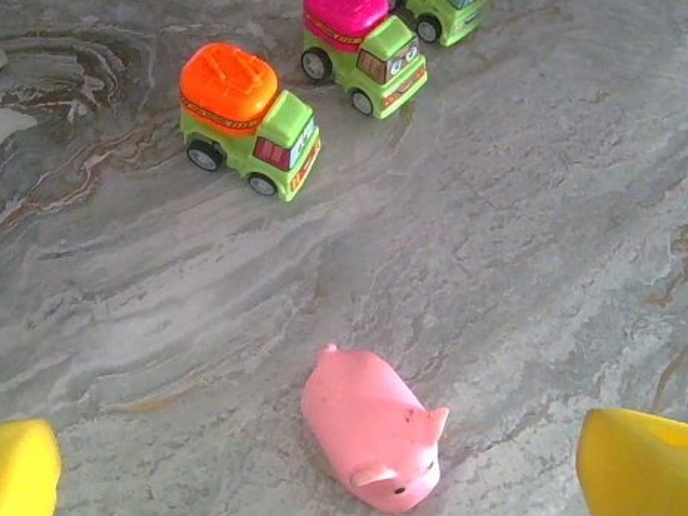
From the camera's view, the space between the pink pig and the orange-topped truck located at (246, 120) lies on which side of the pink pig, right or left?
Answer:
left
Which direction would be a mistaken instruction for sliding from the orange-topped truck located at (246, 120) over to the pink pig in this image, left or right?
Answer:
left
